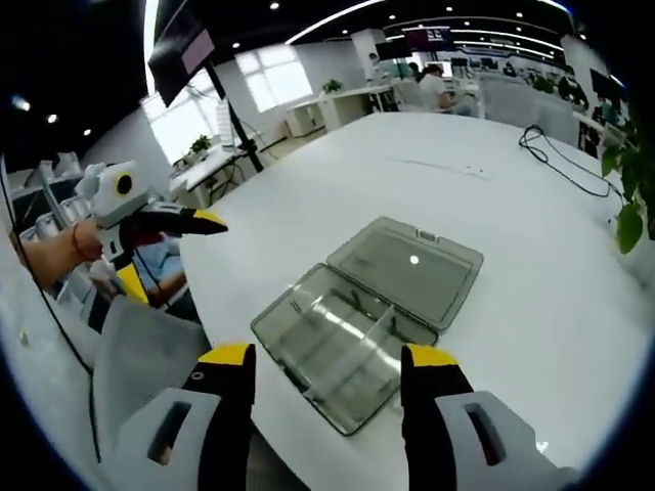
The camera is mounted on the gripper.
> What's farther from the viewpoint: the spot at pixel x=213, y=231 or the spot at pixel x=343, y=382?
spot at pixel x=213, y=231
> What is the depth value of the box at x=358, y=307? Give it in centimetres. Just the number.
24.4
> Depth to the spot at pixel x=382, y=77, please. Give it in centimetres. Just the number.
296.5
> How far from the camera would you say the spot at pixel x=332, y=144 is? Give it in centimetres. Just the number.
76.2
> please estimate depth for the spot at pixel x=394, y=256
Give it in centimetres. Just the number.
25.7
